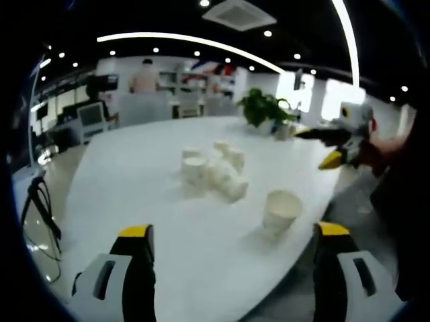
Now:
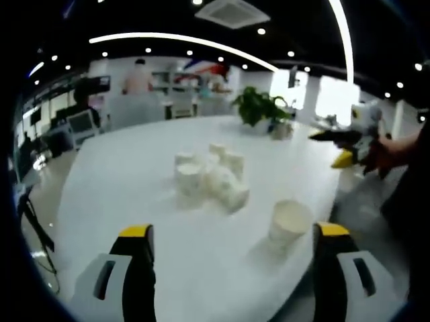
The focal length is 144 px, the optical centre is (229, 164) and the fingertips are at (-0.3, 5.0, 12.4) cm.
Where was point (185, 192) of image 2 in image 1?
[190, 182]
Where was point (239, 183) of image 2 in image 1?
[239, 175]
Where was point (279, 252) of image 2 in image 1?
[271, 238]
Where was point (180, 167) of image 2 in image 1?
[187, 160]
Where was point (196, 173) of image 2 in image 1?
[201, 165]
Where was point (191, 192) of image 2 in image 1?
[196, 183]
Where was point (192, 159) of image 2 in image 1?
[198, 154]
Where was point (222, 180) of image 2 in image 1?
[223, 173]
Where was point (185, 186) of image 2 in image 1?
[191, 177]
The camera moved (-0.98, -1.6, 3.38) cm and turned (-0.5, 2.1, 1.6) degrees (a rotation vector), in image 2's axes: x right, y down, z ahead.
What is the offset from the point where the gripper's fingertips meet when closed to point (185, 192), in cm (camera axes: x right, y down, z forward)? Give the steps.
Same point in image 1: (190, 182)
Lens distortion: small
With the camera's turn undone = (190, 182) rotated by (0.5, -2.1, -1.6) degrees = (185, 182)
Shift in y = 182 − 192 = -10 px
Pixels from centre = 182 − 164 = 18 px
Depth = (focal length × move down − pixels from centre × move ahead) ÷ shift = (144 × (-1.6) − 18 × 3.38) ÷ (-10) = (-230.4 − 60.84) ÷ (-10) = -291.24 ÷ (-10) = 29.1 cm
Right of the camera ≈ -9.4 cm
Down from the camera ≈ 6.0 cm
Offset = (right, down, depth) − fingertips = (-9.4, 6.0, 29.1) − (-0.3, 5.0, 12.4) = (-9.1, 1.0, 16.7) cm
Would closing now pinch that exact spot? no
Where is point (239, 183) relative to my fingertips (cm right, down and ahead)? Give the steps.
Same point in image 1: (239, 175)
Lens distortion: small
With the camera's turn undone = (239, 175) rotated by (0.5, -2.1, -1.6) degrees = (234, 174)
Shift in y = 174 − 183 = -9 px, too small to triangulate
Estimated depth ≈ 31.1 cm
Right of the camera = (x − centre x) × depth ÷ focal length = (239 − 229) × 31.1 ÷ 144 = 2.2 cm
Down from the camera = (y − centre y) × depth ÷ focal length = (183 − 164) × 31.1 ÷ 144 = 4.1 cm
Offset = (right, down, depth) − fingertips = (2.2, 4.1, 31.1) − (-0.3, 5.0, 12.4) = (2.5, -0.9, 18.7) cm
Would closing now pinch that exact spot? no
